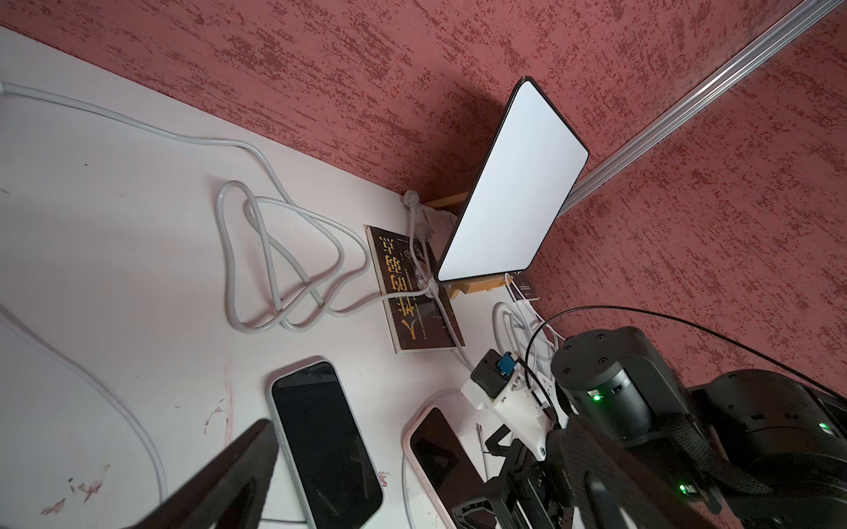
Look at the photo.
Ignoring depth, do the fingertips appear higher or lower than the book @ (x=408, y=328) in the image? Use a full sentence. The fingertips are lower in the image.
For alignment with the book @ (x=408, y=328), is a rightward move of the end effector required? no
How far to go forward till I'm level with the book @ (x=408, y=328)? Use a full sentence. Along where the gripper points, the separation between its tips and the book @ (x=408, y=328) is 28.8 centimeters.
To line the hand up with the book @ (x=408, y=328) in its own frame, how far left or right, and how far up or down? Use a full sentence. Aligning the claw with the book @ (x=408, y=328) in the gripper's own frame takes 1.8 centimeters left and 19.1 centimeters down.
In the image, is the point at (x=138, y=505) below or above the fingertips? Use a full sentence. In the image, the point at (x=138, y=505) is below the fingertips.
